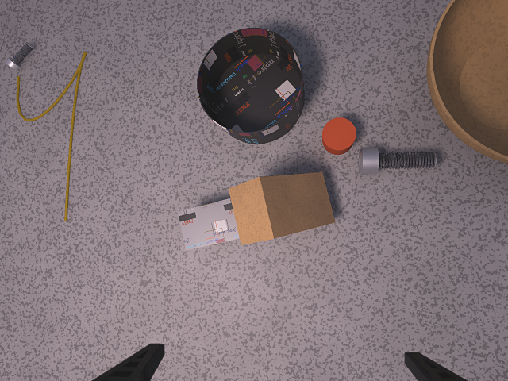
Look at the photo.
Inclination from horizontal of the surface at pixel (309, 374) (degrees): 0°
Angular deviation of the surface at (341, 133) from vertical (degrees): 90°
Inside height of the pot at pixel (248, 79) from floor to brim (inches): 2.4 inches
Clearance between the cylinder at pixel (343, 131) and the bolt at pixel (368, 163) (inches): 0.4 inches
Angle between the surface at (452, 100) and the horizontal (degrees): 36°
